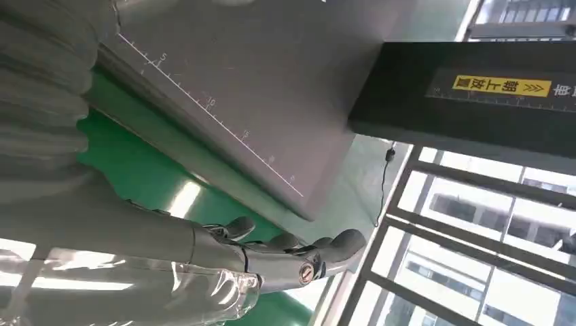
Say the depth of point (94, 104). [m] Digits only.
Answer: 0.175
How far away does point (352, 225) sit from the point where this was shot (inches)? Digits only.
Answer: 24.7
